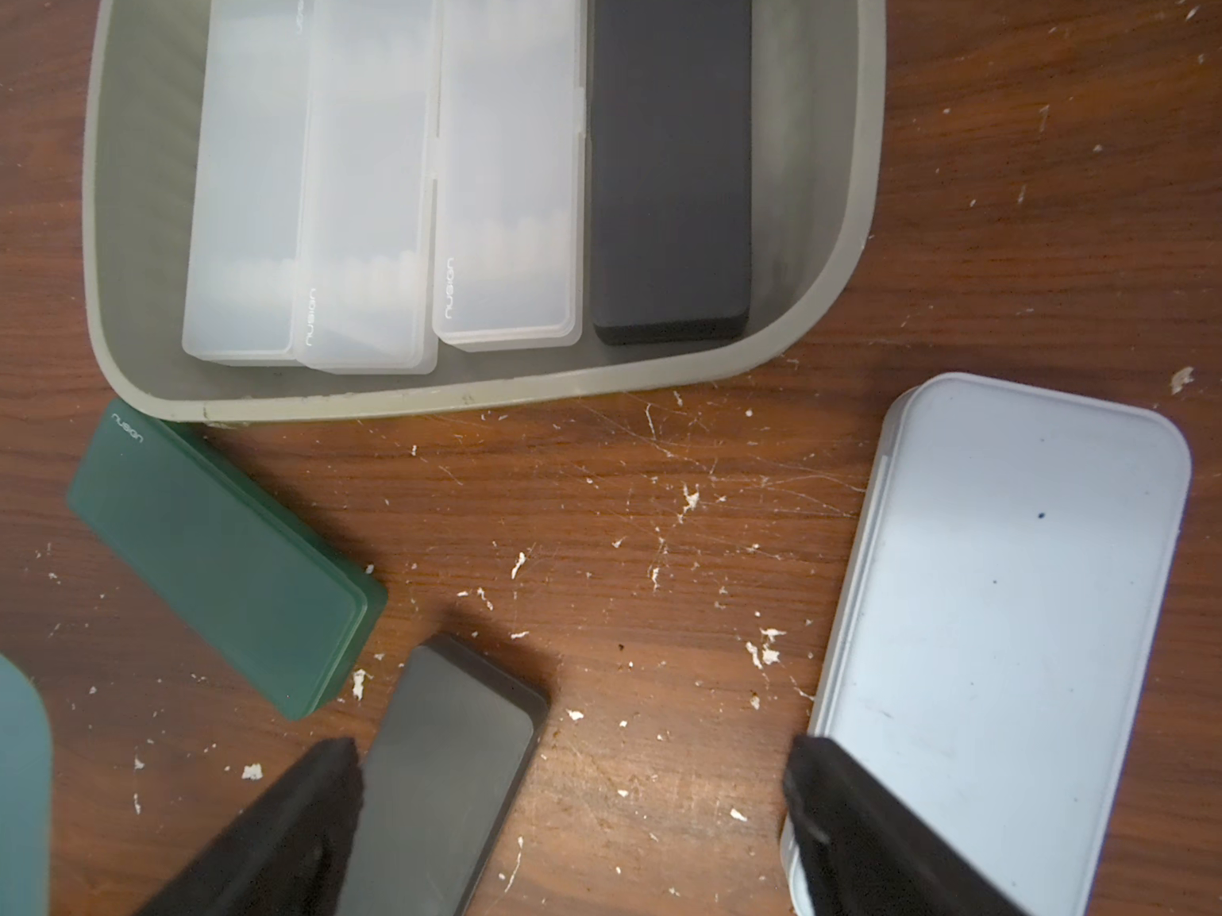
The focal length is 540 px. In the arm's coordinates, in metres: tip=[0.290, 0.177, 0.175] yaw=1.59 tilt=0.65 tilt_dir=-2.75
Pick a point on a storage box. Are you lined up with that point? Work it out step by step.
Storage box: at (121, 155)
Where the gripper would land, going straight down: (638, 632)
Error right in the image: about -0.263 m
Error up in the image: about 0.226 m
Image right, in the arm's axes = (cos(yaw), sin(yaw)) = (cos(1.59), sin(1.59)) = (-0.019, 1.000)
Image up, in the arm's axes = (-sin(yaw), cos(yaw)) = (-1.000, -0.019)
Move = error right * image right + error up * image up = -0.263 * (-0.019, 1.000) + 0.226 * (-1.000, -0.019) = (-0.221, -0.267) m
Goal = tip + move = (0.290, 0.177) + (-0.221, -0.267) = (0.069, -0.090) m
Distance to move = sqrt((-0.221)^2 + (-0.267)^2) = 0.347 m
Lined up (within 0.02 m)? 0.347 >= 0.02, so no
